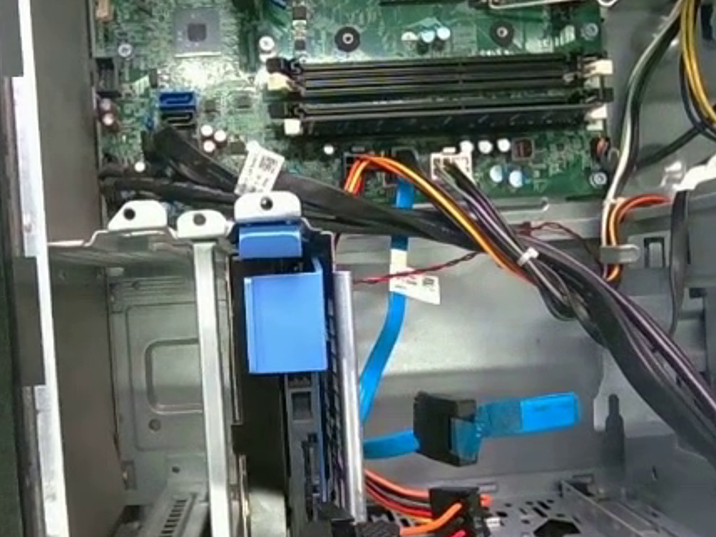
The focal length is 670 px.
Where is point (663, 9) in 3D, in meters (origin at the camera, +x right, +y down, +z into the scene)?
(0.151, -0.129, 0.347)

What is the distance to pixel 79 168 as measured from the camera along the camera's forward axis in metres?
0.26

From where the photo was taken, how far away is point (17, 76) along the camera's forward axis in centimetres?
15.7

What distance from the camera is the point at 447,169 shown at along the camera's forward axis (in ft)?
0.98

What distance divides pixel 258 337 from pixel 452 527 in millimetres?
77

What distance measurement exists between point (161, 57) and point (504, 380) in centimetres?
23.2

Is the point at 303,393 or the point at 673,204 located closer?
the point at 303,393

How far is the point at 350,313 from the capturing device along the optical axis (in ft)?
0.61

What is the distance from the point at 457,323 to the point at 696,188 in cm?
12.5

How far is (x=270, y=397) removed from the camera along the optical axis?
179 mm

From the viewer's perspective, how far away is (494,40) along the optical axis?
330 millimetres

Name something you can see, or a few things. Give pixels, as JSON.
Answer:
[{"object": "blue flat disk wire", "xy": [460, 429]}]

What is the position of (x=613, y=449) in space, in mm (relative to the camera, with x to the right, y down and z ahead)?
(130, 93, 346)

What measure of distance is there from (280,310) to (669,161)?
258 mm

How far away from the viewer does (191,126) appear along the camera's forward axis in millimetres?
306

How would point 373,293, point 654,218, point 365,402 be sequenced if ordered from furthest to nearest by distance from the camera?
point 373,293 > point 654,218 > point 365,402

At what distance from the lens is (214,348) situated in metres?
0.17

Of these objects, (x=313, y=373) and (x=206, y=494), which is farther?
(x=206, y=494)
